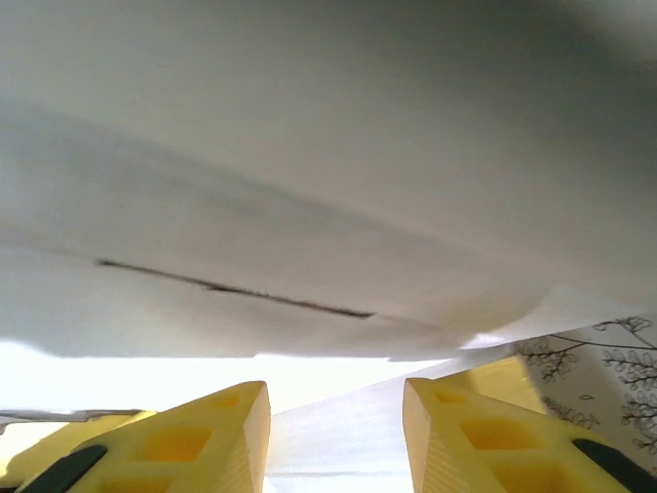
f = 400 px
How far is the point at column 103, row 468 located from the point at column 593, row 402, in cm?
15.9 centimeters.

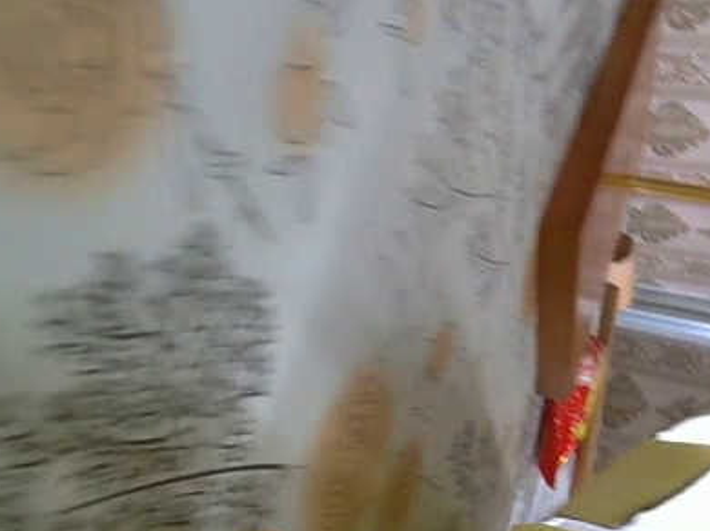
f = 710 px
How far is the point at column 552, row 322 located from the point at column 559, row 275, in cm?
3.2 centimeters.

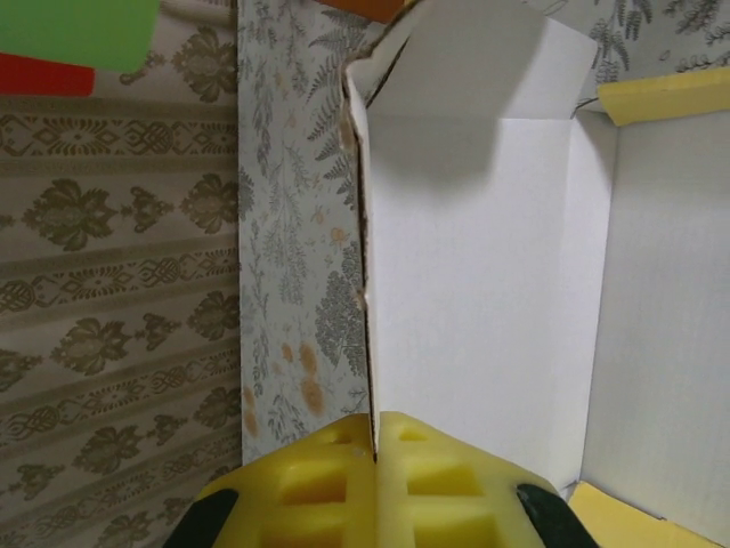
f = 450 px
How far is the point at column 224, row 226 located from the point at column 710, row 138, in cm?
45.5 centimeters.

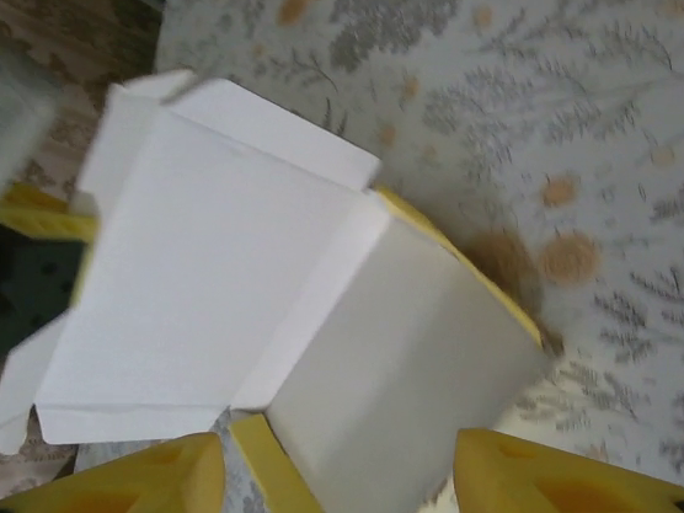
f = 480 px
How far is the point at column 149, row 309 located from the point at column 534, row 172, in cm?
22.9 centimeters.

